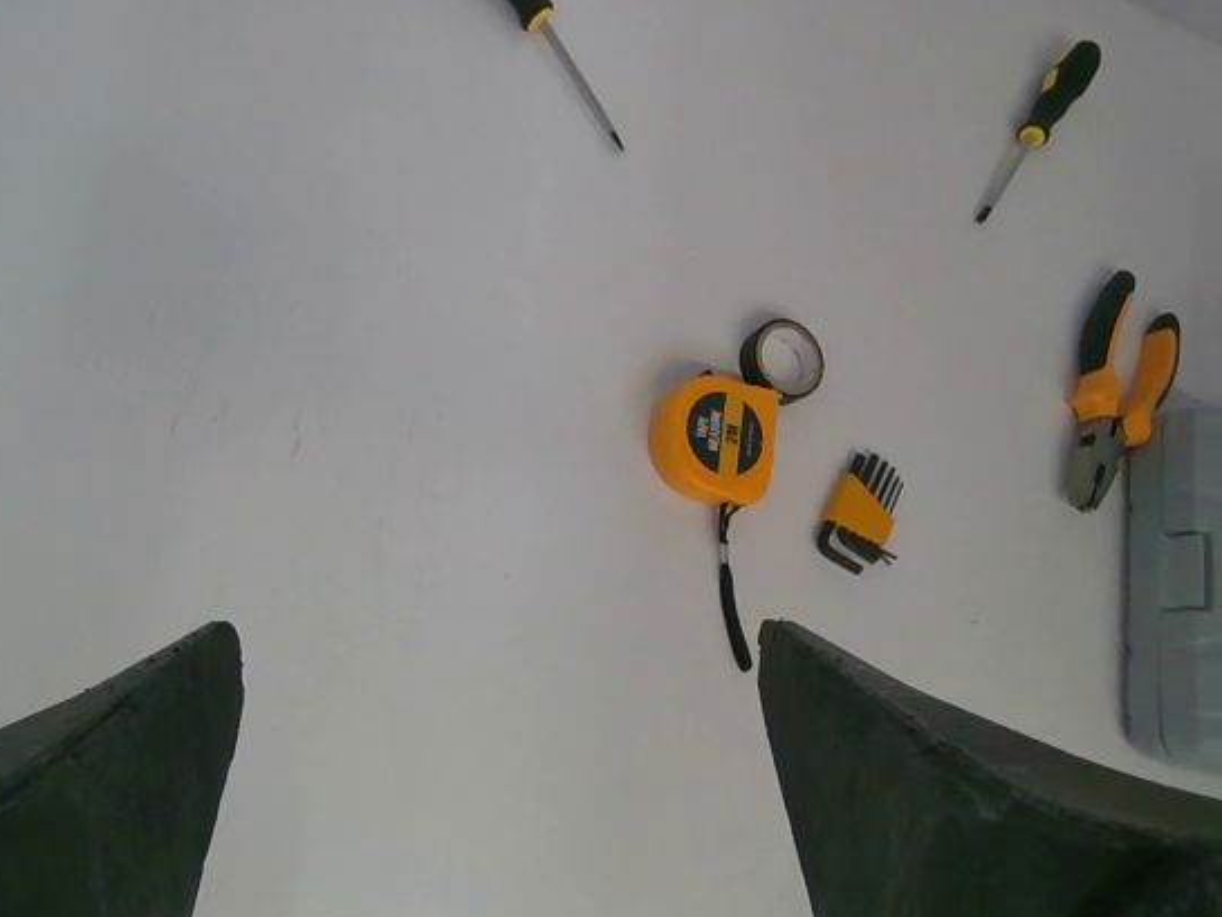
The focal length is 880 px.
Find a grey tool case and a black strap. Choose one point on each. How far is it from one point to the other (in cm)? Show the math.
Grey tool case: at (1173, 471), depth ≈ 48.6 cm
Black strap: at (725, 510), depth ≈ 41.6 cm
Difference across the image ≈ 27.2 cm
Depth difference = 48.6 - 41.6 = 7.0 cm
Distance = √(difference across the image² + depth difference²) = √(27.2² + 7.0²) = 28.1 cm
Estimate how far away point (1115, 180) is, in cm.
55.4
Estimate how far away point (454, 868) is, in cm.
35.4
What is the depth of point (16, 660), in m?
0.32
